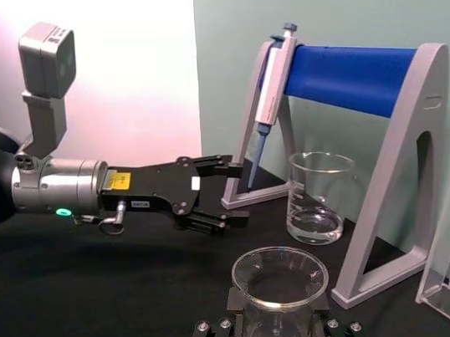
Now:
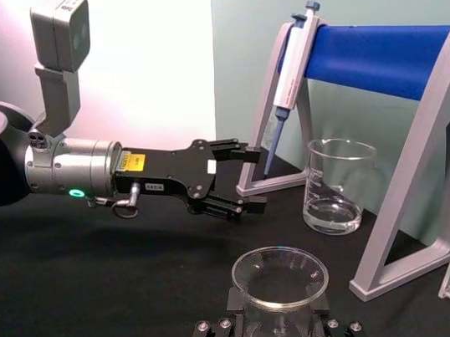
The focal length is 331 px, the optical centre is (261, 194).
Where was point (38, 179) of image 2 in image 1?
[25, 200]
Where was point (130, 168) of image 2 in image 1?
[116, 187]
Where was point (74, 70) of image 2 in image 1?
[61, 97]
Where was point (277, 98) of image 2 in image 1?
[258, 114]
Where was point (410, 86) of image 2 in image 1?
[381, 104]
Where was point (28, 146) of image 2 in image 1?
[15, 168]
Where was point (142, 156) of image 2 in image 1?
[128, 175]
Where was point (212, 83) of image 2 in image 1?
[197, 96]
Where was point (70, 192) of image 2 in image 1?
[57, 212]
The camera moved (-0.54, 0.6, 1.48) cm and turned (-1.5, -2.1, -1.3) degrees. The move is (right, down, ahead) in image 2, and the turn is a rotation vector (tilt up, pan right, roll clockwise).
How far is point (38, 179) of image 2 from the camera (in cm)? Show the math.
Match in image 1: (25, 200)
Lens distortion: small
Without the rotation = (25, 200) rotated by (1.5, 2.1, 1.3) degrees = (43, 186)
Disparity in y = 186 - 179 = 7 px, too small to triangulate
Depth by eye ≈ 29.8 cm
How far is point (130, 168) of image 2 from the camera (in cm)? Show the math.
Match in image 1: (116, 187)
Lens distortion: small
Without the rotation = (116, 187) rotated by (1.5, 2.1, 1.3) degrees = (130, 175)
Disparity in y = 175 - 168 = 7 px, too small to triangulate
Depth by eye ≈ 31.8 cm
